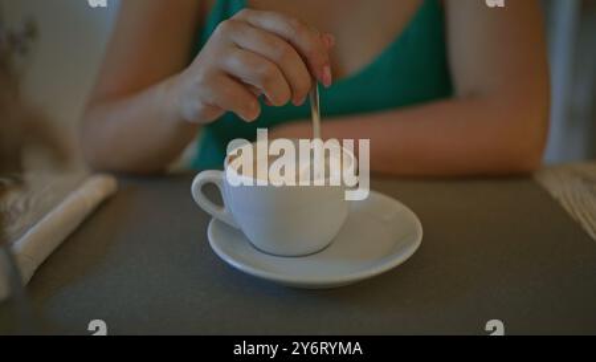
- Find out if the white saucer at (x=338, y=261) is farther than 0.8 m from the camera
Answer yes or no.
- no
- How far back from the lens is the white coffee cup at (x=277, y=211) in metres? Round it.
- Depth: 0.54 m.
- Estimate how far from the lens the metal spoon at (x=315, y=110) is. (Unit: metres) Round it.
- That's 0.63 m.
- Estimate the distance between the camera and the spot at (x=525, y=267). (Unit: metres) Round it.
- It's roughly 0.57 m from the lens.
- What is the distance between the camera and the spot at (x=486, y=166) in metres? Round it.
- Roughly 0.73 m.
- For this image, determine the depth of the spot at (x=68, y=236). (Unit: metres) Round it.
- 0.62 m from the camera.
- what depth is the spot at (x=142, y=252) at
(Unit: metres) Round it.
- Estimated at 0.60 m.
